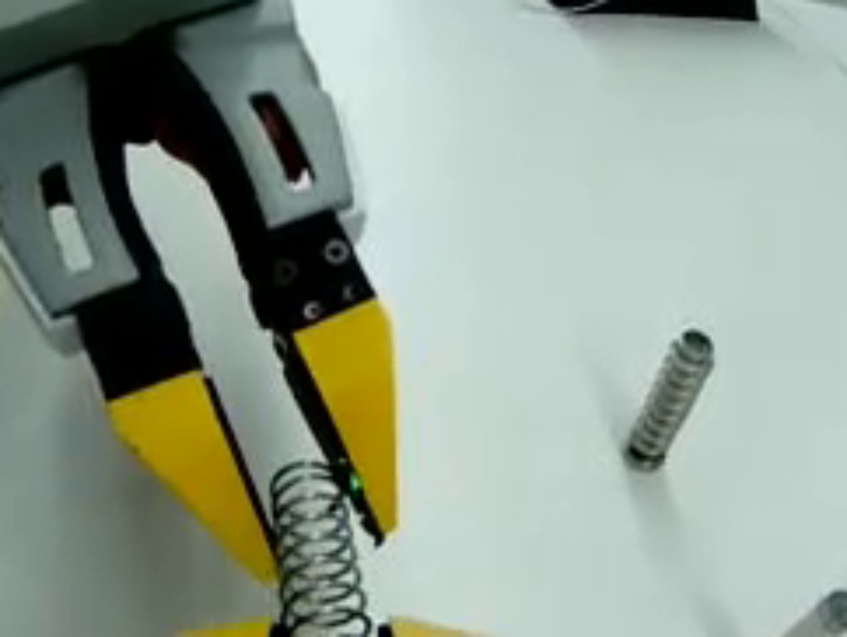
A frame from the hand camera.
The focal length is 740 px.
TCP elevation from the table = 7.9 cm
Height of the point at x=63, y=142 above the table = 12.9 cm
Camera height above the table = 20.8 cm
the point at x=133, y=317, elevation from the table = 10.6 cm
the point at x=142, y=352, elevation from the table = 10.1 cm
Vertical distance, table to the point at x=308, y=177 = 11.8 cm
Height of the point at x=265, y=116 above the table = 12.7 cm
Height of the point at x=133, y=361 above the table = 10.0 cm
